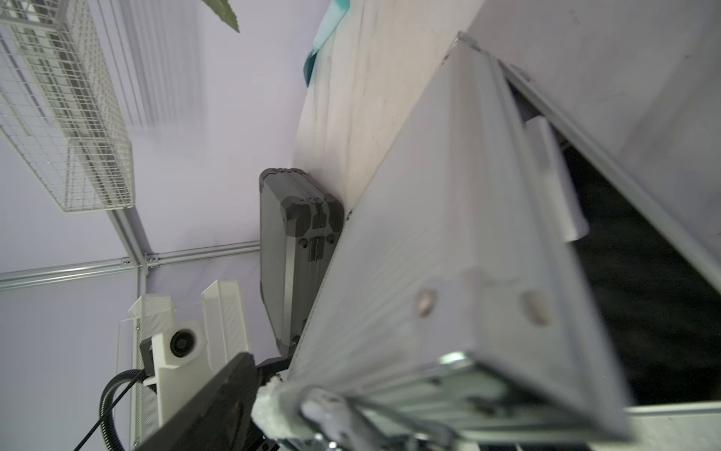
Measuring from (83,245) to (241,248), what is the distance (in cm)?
41.1

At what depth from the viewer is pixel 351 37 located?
0.39 m

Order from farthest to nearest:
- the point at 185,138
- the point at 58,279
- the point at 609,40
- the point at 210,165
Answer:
the point at 58,279 > the point at 210,165 > the point at 185,138 > the point at 609,40

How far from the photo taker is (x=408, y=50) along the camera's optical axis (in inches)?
11.60

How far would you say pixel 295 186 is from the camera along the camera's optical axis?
47.0cm

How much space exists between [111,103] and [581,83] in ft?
2.10

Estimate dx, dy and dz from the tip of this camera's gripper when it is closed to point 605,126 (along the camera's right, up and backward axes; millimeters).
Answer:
(157, 107, -64)

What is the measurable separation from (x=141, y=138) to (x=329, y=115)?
40.2cm

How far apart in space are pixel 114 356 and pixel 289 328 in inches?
22.90

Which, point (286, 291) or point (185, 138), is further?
point (185, 138)

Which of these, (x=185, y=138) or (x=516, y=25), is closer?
(x=516, y=25)

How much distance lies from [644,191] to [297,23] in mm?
524

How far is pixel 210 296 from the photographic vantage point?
75.5cm

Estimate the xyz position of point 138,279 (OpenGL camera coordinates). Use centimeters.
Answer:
(-67.7, -17.0, -78.3)

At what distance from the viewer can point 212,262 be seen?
2.979ft

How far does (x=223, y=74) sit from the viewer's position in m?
0.49

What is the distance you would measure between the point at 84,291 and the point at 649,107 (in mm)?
1136

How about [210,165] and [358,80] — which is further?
[210,165]

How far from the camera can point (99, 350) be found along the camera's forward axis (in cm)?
67.6

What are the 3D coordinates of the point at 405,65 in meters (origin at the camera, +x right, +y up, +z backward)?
(0.059, 0.173, -0.301)

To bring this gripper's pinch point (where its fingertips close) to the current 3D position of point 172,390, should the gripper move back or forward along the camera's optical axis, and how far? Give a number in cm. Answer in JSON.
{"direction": "forward", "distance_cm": 12.2}

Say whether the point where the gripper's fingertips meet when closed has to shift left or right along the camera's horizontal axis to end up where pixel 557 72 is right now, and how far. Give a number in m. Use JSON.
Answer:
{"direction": "right", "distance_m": 0.141}

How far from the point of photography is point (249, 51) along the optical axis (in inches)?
18.48

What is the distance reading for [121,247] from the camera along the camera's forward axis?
743mm

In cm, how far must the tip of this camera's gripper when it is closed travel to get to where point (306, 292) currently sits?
39.6

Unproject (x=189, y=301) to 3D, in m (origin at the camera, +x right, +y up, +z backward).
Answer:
(-0.543, -0.245, -0.820)

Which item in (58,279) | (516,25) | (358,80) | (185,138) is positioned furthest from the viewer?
(58,279)
